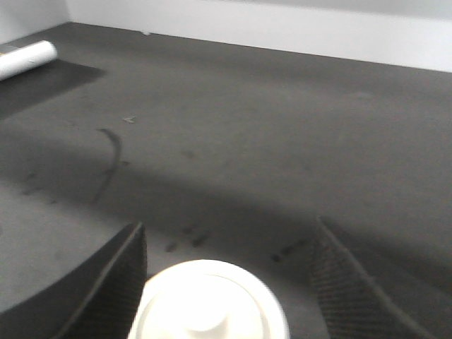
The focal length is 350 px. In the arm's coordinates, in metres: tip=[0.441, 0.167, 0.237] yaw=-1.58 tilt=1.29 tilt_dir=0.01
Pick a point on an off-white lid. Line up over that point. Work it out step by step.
Off-white lid: at (212, 299)
Spot straight below the gripper: below the picture
Error right in the picture: about -0.009 m
Error up in the picture: about 0.018 m
Picture right, in the arm's axes = (cos(yaw), sin(yaw)) = (cos(-1.58), sin(-1.58)) = (-0.009, -1.000)
Picture up, in the arm's axes = (-sin(yaw), cos(yaw)) = (1.000, -0.009)
Move = error right * picture right + error up * picture up = -0.009 * (-0.009, -1.000) + 0.018 * (1.000, -0.009) = (0.018, 0.009) m
New position = tip + move = (0.441, 0.167) + (0.018, 0.009) = (0.459, 0.176) m
Length of the move = sqrt(0.018^2 + 0.009^2) = 0.02012 m
Lined up before the move (within 0.02 m)? 0.02012 >= 0.02, so no
